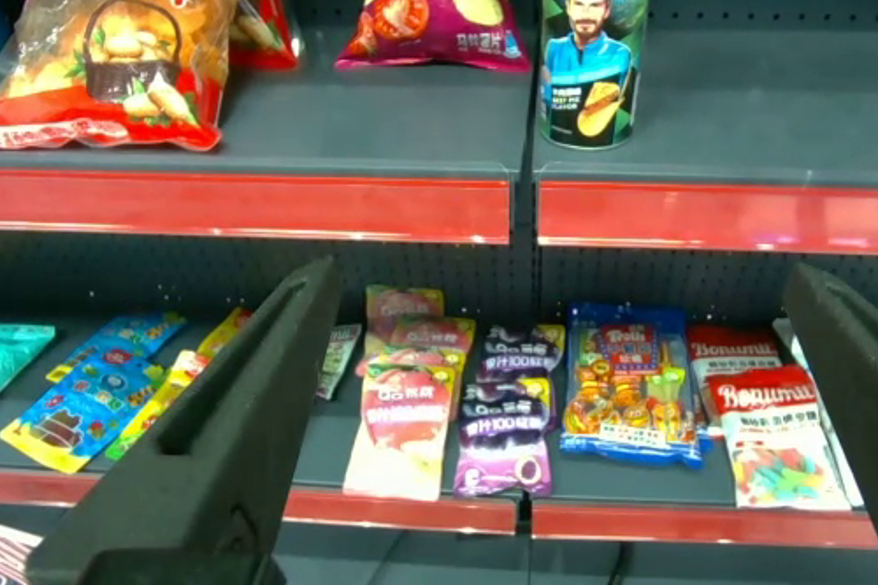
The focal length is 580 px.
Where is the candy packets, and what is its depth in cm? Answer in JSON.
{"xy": [487, 411], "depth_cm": 71.5}
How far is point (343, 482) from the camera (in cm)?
65.9
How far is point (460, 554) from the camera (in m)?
0.914
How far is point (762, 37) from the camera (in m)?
0.563
